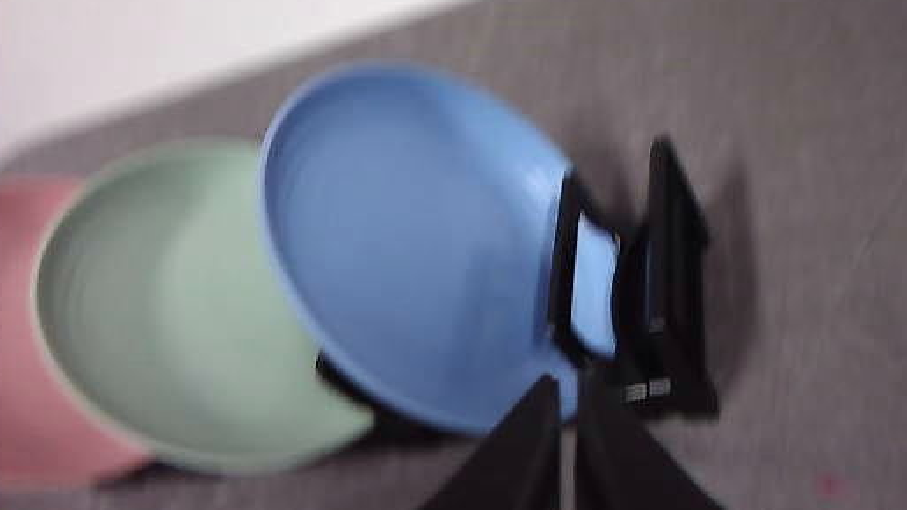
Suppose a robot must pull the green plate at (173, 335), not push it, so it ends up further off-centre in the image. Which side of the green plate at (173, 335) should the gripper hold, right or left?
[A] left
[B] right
A
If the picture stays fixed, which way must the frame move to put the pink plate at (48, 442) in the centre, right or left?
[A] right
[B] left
B
